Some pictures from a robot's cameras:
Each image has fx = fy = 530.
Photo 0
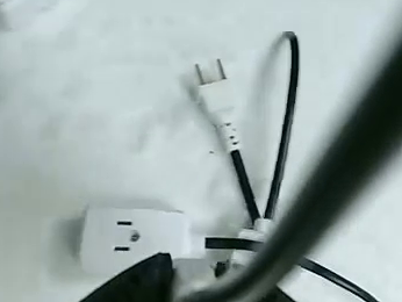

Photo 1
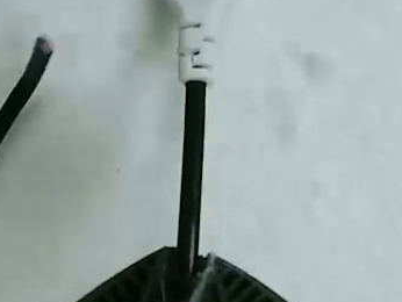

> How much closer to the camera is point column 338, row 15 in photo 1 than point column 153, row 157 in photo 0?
123 mm
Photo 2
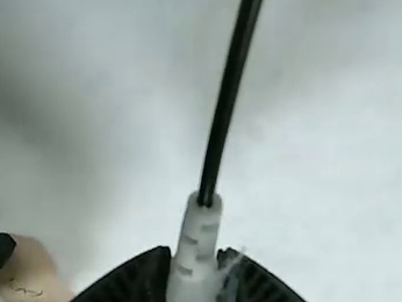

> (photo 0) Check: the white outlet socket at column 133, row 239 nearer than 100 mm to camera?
no
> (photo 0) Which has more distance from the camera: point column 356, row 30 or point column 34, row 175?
point column 356, row 30
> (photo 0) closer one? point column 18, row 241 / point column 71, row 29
point column 18, row 241
